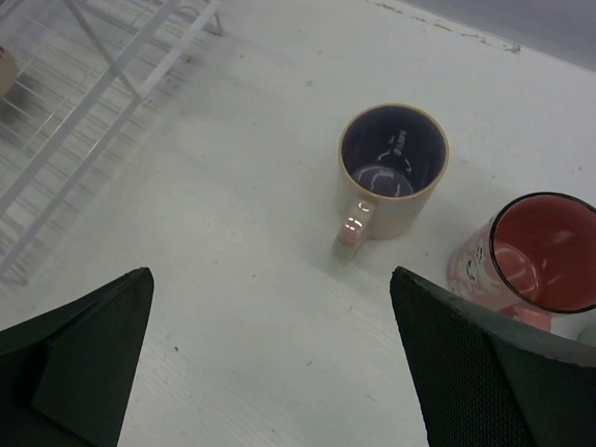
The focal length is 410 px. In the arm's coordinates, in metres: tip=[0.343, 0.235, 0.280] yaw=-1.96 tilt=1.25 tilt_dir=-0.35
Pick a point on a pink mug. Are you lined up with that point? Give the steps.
Pink mug: pixel (526, 266)
Going straight down, the gripper lands at: (309, 336)
Error right in the picture ≈ 0.204 m
Error up in the picture ≈ 0.058 m
Picture right, in the arm's axes = (cos(yaw), sin(yaw)) = (cos(-1.96), sin(-1.96)) = (-0.379, -0.925)
Picture up, in the arm's axes = (-sin(yaw), cos(yaw)) = (0.925, -0.379)
Move = error right × picture right + error up × picture up = 0.204 × (-0.379, -0.925) + 0.058 × (0.925, -0.379) = (-0.024, -0.211) m
Target = tip + move = (0.343, 0.235) + (-0.024, -0.211) = (0.319, 0.024) m
Distance to move = √((-0.024)² + (-0.211)²) = 0.212 m
Lined up (within 0.02 m)? 0.212 ≥ 0.02, so no
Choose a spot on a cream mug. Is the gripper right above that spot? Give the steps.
Cream mug: pixel (394, 146)
Going straight down, the gripper lands at: (309, 336)
Error right in the picture ≈ 0.087 m
Error up in the picture ≈ 0.161 m
Picture right, in the arm's axes = (cos(yaw), sin(yaw)) = (cos(-1.96), sin(-1.96)) = (-0.379, -0.925)
Picture up, in the arm's axes = (-sin(yaw), cos(yaw)) = (0.925, -0.379)
Move = error right × picture right + error up × picture up = 0.087 × (-0.379, -0.925) + 0.161 × (0.925, -0.379) = (0.116, -0.141) m
Target = tip + move = (0.343, 0.235) + (0.116, -0.141) = (0.459, 0.094) m
Distance to move = √(0.116² + (-0.141)²) = 0.183 m
Lined up (within 0.02 m)? 0.183 ≥ 0.02, so no
